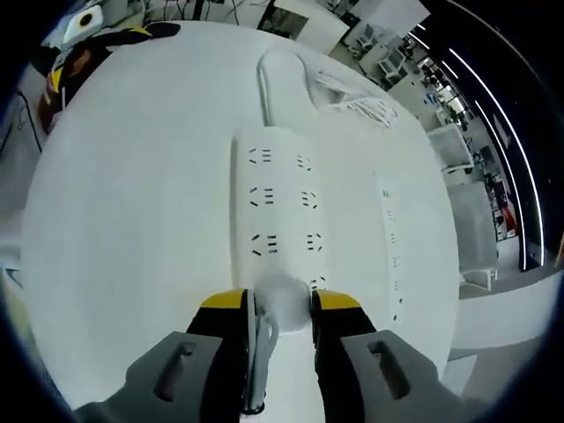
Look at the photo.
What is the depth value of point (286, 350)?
around 0.170 meters
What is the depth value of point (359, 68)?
around 2.612 meters
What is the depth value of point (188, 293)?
around 0.152 meters
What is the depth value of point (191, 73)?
around 0.219 meters
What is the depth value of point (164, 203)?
around 0.165 meters
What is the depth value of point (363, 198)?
around 0.280 meters
